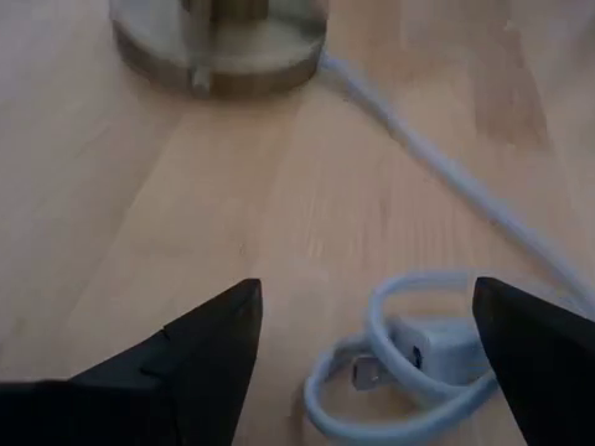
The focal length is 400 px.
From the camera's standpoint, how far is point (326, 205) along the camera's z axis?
0.182 meters

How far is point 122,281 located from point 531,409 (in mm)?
130

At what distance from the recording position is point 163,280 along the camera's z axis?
148 millimetres

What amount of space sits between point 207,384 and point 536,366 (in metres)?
0.063

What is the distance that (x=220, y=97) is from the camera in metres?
0.216

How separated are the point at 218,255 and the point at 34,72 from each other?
0.469 feet

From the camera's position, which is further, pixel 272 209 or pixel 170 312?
pixel 272 209

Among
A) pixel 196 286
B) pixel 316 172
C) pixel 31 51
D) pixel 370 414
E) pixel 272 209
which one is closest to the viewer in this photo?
pixel 370 414

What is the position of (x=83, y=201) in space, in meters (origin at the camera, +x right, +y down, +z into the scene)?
(-0.084, -0.009, 0.165)

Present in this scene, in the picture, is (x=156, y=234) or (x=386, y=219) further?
(x=386, y=219)

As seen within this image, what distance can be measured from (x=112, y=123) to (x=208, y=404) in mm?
163

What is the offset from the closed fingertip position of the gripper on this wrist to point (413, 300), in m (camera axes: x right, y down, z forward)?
(0.027, 0.011, 0.048)

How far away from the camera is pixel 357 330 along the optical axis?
0.144 metres

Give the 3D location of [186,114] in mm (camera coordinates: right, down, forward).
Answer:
(-56, -55, 209)

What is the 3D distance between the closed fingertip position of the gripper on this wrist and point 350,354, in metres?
0.033

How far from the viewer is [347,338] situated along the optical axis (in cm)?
13.4

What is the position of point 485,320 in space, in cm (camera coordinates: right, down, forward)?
(4.7, 2.4, 9.6)

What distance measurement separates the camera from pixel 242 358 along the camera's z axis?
3.55 inches

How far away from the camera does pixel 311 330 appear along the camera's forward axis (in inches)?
5.66

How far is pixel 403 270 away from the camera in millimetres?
167

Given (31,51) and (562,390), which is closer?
(562,390)

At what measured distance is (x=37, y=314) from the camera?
13.4 centimetres

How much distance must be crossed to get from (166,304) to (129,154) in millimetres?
79

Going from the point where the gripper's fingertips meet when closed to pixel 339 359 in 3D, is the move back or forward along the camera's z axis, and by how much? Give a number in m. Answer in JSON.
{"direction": "forward", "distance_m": 0.022}

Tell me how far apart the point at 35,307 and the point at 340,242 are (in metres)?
0.111

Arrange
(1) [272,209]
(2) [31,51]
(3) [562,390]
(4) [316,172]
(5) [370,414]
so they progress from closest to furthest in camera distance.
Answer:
(3) [562,390]
(5) [370,414]
(1) [272,209]
(4) [316,172]
(2) [31,51]

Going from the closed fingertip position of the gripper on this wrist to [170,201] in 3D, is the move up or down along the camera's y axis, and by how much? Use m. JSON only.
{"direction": "up", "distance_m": 0.029}
